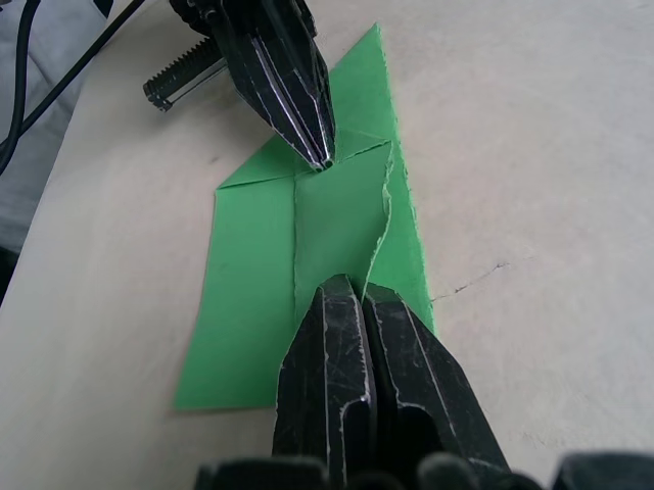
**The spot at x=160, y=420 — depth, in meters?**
0.110

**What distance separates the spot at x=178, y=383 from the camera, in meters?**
0.114

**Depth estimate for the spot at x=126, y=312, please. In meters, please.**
0.136

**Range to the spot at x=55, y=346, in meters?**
0.141

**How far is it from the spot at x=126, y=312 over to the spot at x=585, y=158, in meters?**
0.146

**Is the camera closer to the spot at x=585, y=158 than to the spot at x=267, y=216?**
yep

